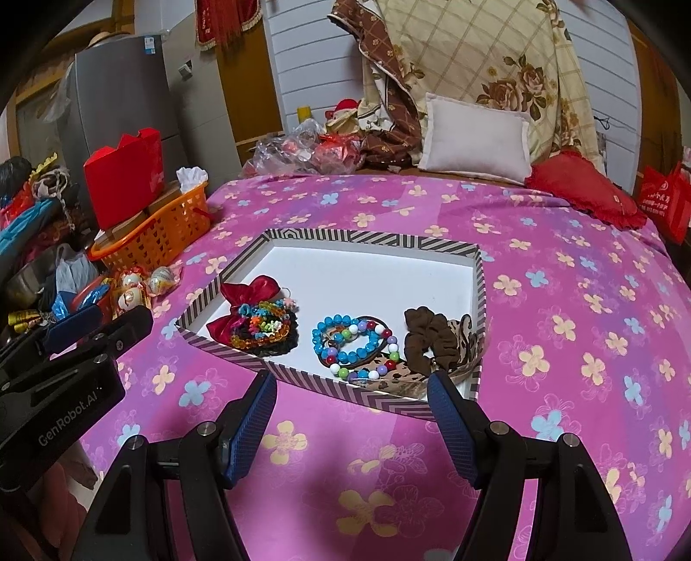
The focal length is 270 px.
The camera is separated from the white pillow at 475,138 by 71.7 cm.
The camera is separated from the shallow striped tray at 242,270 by 38.0 cm.
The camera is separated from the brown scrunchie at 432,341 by 22.3 cm.
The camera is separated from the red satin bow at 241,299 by 31.7 cm.
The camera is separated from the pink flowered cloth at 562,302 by 26.8 cm.
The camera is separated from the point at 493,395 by 20.5 cm.
